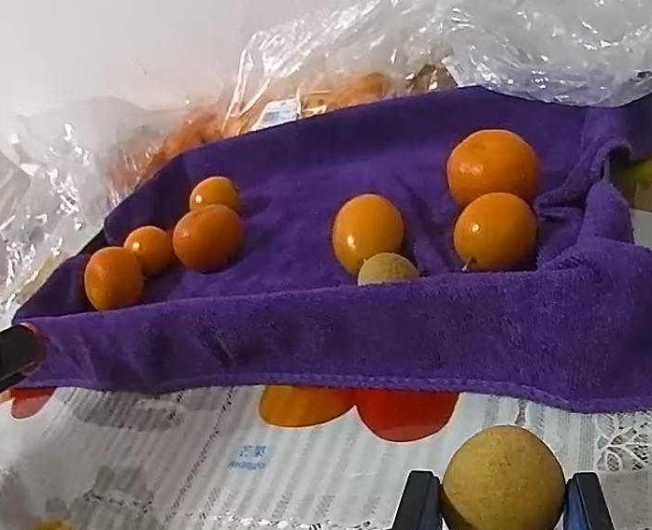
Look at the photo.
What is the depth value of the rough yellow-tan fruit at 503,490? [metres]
About 0.100 m from the camera.
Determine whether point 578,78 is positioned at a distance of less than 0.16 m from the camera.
Nope.
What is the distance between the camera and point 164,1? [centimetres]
Point 164,1 sits about 59.7 cm away.
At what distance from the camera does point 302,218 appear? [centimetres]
Looks like 34.0 cm.
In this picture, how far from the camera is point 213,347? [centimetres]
Looks like 23.2 cm.
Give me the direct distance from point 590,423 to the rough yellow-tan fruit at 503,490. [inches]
Looks like 2.7 in.
